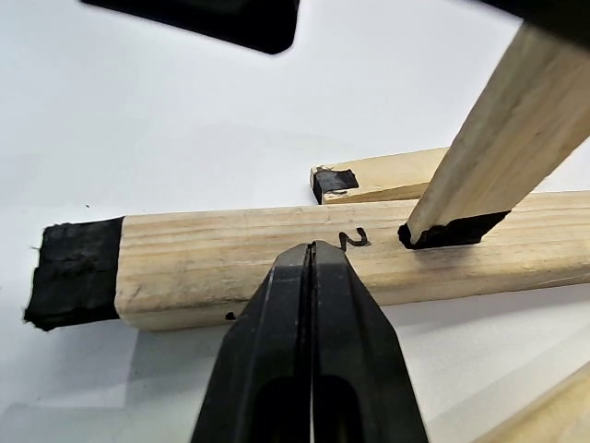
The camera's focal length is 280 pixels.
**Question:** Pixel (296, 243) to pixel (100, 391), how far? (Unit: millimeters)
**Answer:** 76 mm

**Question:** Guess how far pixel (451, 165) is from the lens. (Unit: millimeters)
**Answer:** 79 mm

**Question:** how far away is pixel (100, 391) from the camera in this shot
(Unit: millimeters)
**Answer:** 84 mm

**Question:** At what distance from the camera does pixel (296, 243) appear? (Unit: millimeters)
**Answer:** 104 mm

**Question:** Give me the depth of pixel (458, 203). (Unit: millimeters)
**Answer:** 88 mm

